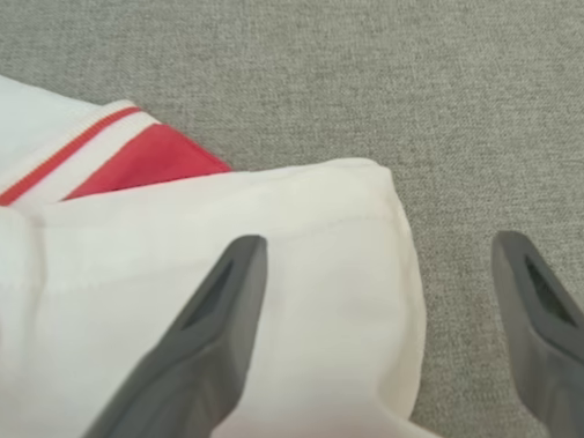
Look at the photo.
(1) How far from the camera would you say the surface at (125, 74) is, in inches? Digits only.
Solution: 6.8
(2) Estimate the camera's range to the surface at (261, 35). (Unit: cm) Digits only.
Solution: 17.9
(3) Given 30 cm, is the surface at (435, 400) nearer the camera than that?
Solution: Yes.
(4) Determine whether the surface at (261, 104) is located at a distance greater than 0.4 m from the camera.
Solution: No.
